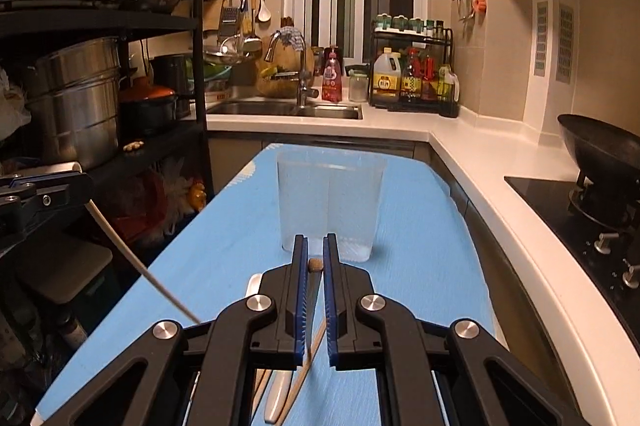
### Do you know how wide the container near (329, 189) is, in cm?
~14.6 cm

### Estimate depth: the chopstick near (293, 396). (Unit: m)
~0.235 m

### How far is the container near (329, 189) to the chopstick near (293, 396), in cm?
~27.4 cm

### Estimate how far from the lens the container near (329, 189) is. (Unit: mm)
~423 mm

